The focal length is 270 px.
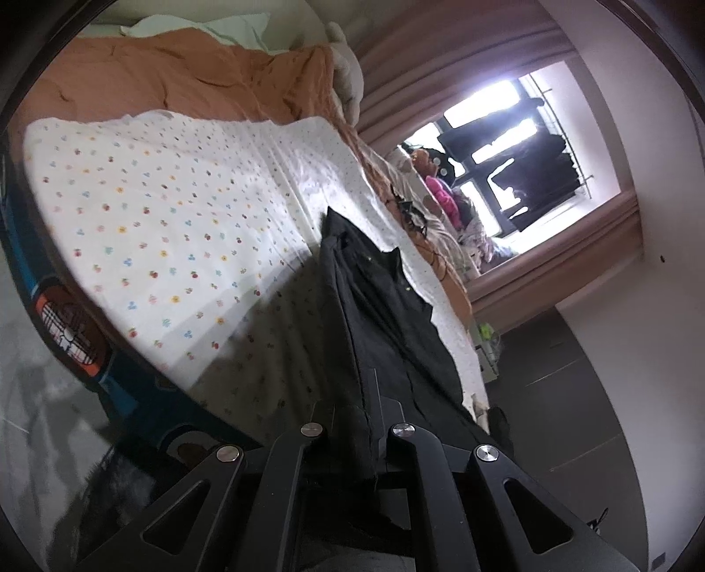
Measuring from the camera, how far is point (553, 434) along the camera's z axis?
1276 mm

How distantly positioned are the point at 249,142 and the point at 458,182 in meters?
2.562

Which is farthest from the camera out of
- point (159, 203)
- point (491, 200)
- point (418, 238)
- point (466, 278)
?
point (491, 200)

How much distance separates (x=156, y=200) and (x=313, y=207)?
0.390m

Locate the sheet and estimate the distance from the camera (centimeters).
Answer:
[176, 211], 22.2 centimeters

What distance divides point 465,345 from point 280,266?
3.337 feet

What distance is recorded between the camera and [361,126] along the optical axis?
1468 mm

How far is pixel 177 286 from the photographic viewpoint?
0.648 ft

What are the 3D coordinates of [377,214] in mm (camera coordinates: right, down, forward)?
(82, -317, 890)

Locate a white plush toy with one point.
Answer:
(347,66)

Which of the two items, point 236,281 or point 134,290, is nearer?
point 134,290

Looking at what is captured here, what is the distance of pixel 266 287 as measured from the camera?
0.301m

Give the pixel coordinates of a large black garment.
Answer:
(375, 299)

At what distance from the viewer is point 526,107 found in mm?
1411

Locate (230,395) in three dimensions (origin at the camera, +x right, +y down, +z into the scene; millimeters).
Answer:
(-105, 76, 207)

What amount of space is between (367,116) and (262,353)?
68.13 inches

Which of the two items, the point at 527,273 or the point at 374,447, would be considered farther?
the point at 527,273

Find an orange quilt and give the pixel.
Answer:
(176, 79)

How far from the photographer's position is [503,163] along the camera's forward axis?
6.082ft

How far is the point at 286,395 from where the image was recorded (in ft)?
0.831

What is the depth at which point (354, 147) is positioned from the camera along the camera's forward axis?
2.951ft
